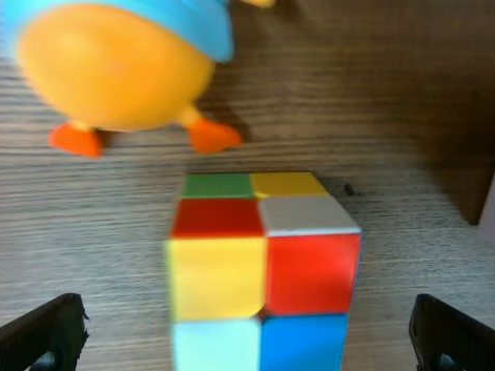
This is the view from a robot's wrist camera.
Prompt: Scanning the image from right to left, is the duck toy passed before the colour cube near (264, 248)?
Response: no

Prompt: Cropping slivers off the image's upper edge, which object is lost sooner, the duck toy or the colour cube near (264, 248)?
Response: the duck toy

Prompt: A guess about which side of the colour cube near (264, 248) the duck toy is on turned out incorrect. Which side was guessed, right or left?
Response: right

